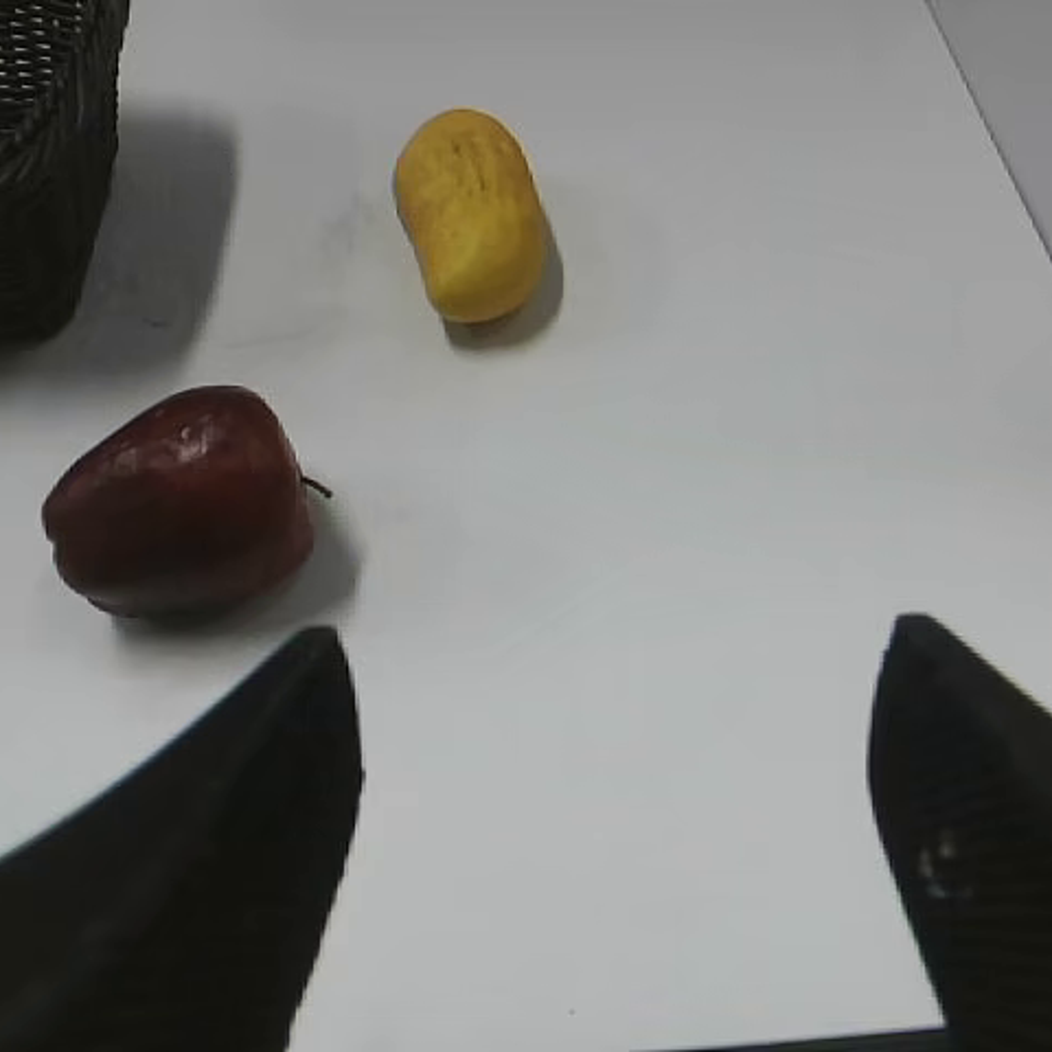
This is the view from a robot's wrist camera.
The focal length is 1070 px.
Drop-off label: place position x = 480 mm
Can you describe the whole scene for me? Two dark gripper fingers reach in over a white surface from the bottom of the view. A dark red apple with a stem lies on its side at the left, and a yellow oblong item is farther away. Part of a dark woven container shows in the upper left corner.
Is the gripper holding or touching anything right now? No, the gripper is open with nothing between its fingers.
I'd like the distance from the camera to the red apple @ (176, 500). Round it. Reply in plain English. That's 34 cm.
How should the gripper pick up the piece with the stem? Grip gently around its sides, avoiding the stem.
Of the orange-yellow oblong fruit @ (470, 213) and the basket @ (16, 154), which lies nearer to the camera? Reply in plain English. That's the basket.
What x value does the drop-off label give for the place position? 480 mm
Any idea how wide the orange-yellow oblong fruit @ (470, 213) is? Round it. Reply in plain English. Something like 6 cm.
